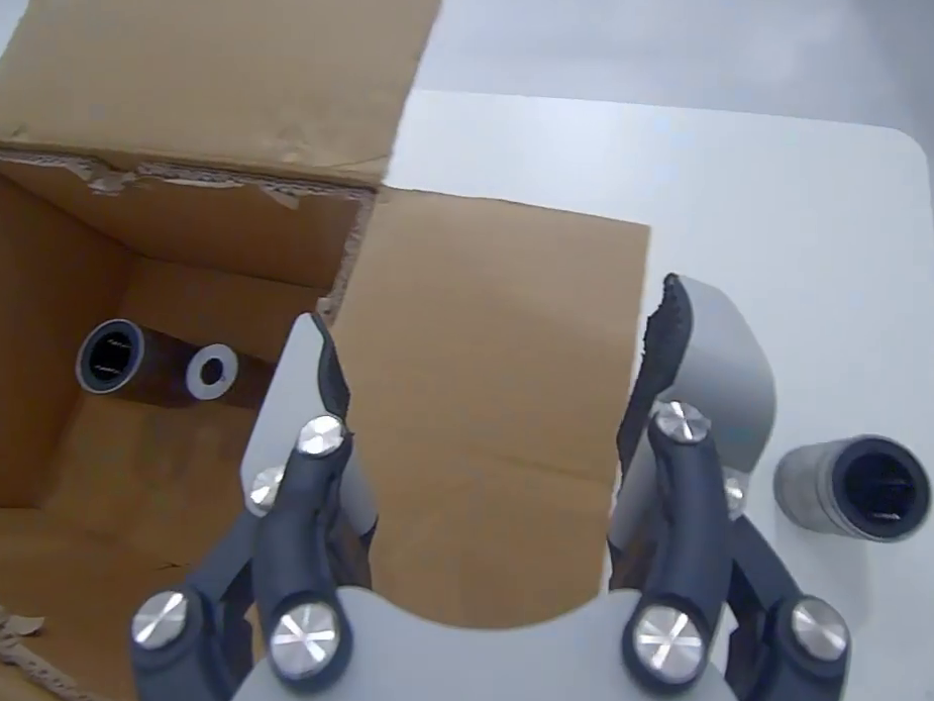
Operator: Give me the width of the grey cylinder at 854,487, please.
(A) 2.4 cm (B) 4.8 cm
Robot: B
Operator: Need to know how long the grey cylinder at 854,487 is before moving on.
(A) 11.6 cm (B) 7.8 cm
Robot: B
